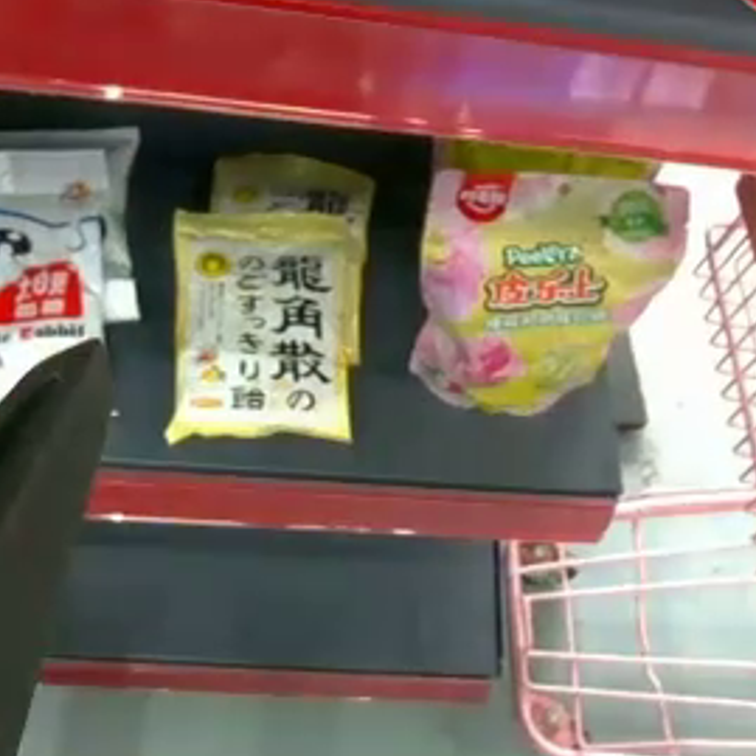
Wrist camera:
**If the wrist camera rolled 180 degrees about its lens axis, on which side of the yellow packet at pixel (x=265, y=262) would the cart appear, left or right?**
left

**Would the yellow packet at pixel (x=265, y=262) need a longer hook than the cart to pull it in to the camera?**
no

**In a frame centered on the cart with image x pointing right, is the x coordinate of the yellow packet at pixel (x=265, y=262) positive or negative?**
negative

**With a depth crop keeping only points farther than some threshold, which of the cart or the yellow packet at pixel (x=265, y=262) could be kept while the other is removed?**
the cart

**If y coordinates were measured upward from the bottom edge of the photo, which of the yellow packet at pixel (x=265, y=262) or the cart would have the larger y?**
the yellow packet

